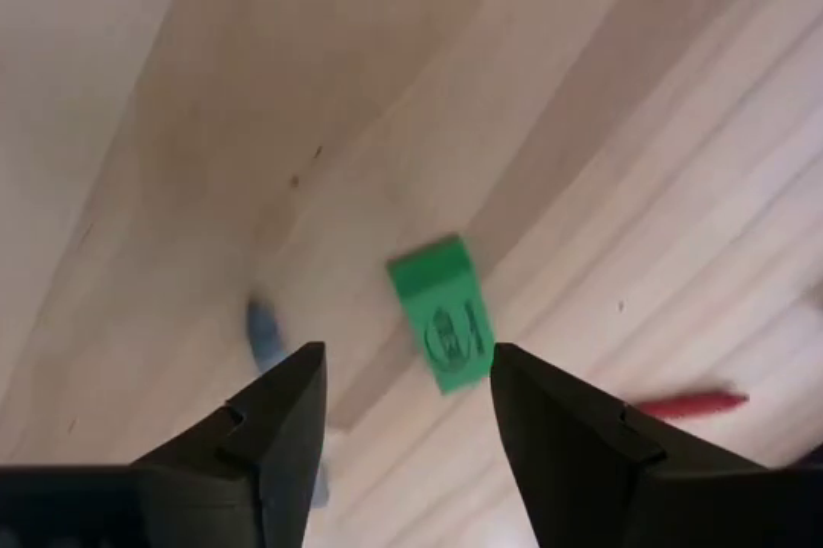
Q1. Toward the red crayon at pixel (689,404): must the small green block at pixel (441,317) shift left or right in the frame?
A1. right

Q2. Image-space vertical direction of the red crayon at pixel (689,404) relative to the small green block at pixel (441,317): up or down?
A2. down

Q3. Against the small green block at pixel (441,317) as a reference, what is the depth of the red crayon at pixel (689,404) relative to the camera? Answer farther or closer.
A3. farther

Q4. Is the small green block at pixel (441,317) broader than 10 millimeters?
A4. yes

